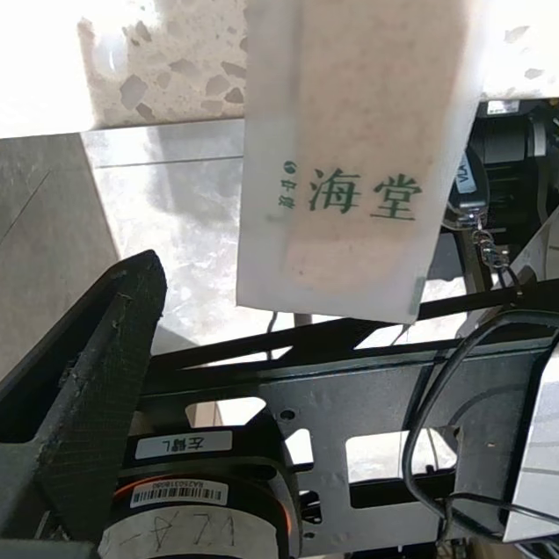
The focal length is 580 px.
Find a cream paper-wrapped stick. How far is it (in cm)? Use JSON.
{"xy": [380, 102], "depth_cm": 9.6}
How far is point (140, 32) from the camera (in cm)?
8.6
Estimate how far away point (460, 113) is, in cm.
9.8
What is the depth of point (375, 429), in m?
0.26
